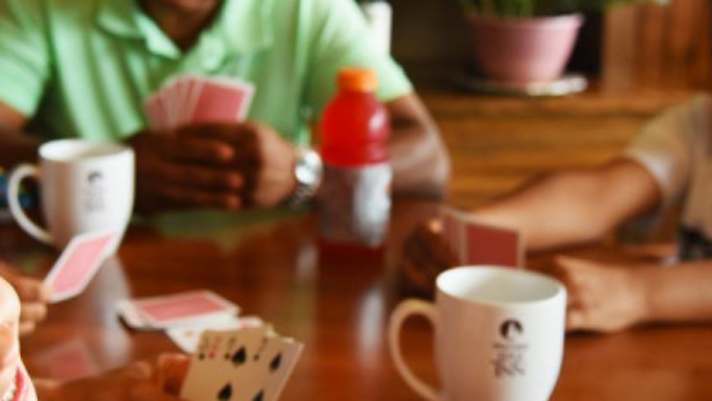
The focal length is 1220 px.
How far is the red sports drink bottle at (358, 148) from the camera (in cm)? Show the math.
Edges: (357, 67), (353, 249)
Actual size ≈ 21.3 cm
Size in the image = √((357 - 353)² + (249 - 67)²) = 182 px
Depth = focal length · actual size / size in the image = 1220 · 21.3 / 182 = 142.8 cm
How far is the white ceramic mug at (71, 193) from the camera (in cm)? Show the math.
Edges: (5, 193), (135, 193)
Actual size ≈ 14.7 cm
Size in the image = 135 - 5 = 130 px
Depth = focal length · actual size / size in the image = 1220 · 14.7 / 130 = 138.0 cm
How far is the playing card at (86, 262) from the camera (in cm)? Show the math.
Edges: (110, 230), (50, 304)
Actual size ≈ 9.9 cm
Size in the image = √((110 - 50)² + (304 - 230)²) = 95 px
Depth = focal length · actual size / size in the image = 1220 · 9.9 / 95 = 127.1 cm
